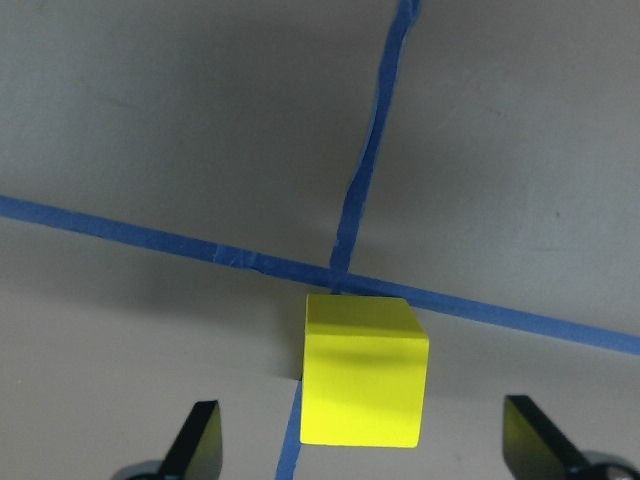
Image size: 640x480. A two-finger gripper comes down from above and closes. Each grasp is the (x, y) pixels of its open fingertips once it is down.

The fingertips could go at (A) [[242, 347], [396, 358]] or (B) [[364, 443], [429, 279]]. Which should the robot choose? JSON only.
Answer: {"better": "B", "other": "finger_hits_object"}

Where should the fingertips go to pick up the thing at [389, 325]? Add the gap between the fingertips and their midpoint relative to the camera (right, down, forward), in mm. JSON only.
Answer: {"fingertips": [[279, 357], [432, 361]], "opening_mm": 71, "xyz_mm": [15, 55, 213]}

